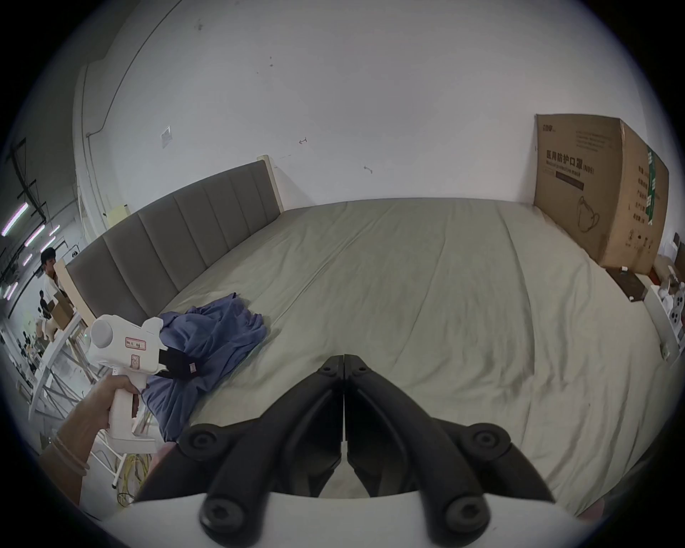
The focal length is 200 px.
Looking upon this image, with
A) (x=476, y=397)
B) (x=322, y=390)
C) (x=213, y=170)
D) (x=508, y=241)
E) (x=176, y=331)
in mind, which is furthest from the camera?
(x=213, y=170)

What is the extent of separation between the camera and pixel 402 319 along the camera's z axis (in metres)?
0.345

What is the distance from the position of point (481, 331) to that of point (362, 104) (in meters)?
1.043

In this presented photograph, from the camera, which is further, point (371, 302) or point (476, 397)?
point (371, 302)

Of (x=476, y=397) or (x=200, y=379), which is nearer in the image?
(x=476, y=397)

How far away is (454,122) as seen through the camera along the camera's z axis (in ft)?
2.217

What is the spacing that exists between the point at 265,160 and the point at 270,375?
1175 millimetres

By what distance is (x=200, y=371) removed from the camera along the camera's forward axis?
30.0 cm

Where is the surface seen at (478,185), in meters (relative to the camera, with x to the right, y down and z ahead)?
(0.688, -0.446, 0.808)

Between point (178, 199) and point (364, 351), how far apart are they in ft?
2.722

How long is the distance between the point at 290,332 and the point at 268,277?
238mm

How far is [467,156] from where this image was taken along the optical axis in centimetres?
75.0

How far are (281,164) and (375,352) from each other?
45.92 inches

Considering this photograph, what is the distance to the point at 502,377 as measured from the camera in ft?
0.678

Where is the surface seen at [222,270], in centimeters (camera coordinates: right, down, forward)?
(-44.6, -1.5, 67.1)

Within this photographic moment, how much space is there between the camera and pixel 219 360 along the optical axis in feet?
1.054

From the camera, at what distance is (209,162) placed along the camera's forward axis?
3.849 feet

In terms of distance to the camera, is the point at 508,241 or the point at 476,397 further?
the point at 508,241

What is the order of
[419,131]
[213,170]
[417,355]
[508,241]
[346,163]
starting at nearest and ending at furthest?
[417,355]
[508,241]
[419,131]
[346,163]
[213,170]

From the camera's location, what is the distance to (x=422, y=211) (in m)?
0.763

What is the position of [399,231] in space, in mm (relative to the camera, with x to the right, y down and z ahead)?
(186, -143, 642)

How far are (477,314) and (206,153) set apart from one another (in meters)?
1.815

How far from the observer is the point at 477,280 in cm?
37.9
